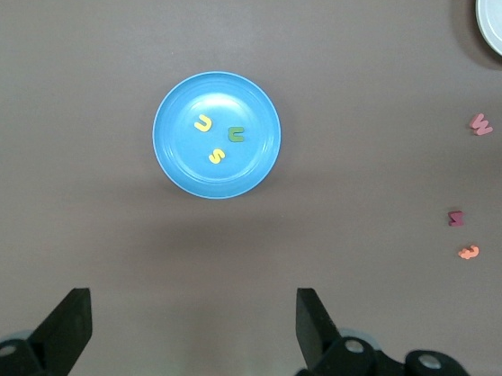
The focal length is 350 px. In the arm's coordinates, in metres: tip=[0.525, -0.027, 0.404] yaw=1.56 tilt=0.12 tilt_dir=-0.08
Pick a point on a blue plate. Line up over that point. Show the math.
Blue plate: pixel (174, 156)
Going straight down, the gripper lands at: (212, 151)
Gap right in the image ≈ -0.061 m
Gap up in the image ≈ -0.007 m
Image right, in the arm's axes = (cos(yaw), sin(yaw)) = (cos(1.56), sin(1.56)) = (0.011, 1.000)
Image up, in the arm's axes = (-sin(yaw), cos(yaw)) = (-1.000, 0.011)
Move = gap right · image right + gap up · image up = -0.061 · (0.011, 1.000) + (-0.007) · (-1.000, 0.011) = (0.006, -0.061) m
Goal = tip + move = (0.525, -0.027) + (0.006, -0.061) = (0.531, -0.088) m
Distance to move = √(0.006² + (-0.061)²) = 0.061 m
Already lined up (within 0.02 m)? 0.061 ≥ 0.02, so no
